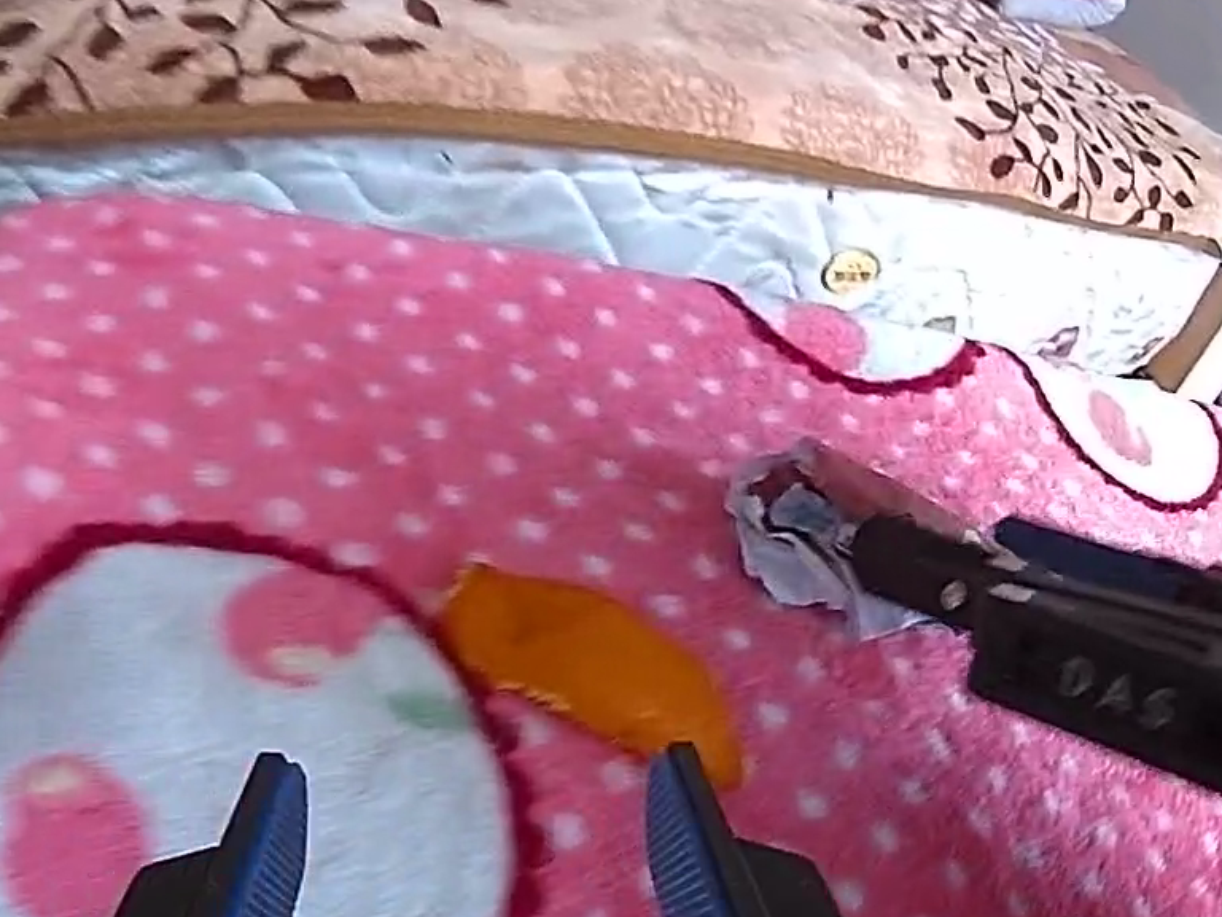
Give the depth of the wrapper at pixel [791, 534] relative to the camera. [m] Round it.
0.23 m from the camera.
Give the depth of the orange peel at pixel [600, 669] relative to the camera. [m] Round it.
0.20 m from the camera.
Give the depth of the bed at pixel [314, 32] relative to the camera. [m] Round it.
0.40 m from the camera.
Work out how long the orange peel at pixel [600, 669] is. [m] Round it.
I'd put the orange peel at pixel [600, 669] at 0.07 m.
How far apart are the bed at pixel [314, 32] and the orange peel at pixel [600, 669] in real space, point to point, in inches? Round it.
I'd say 13 in.
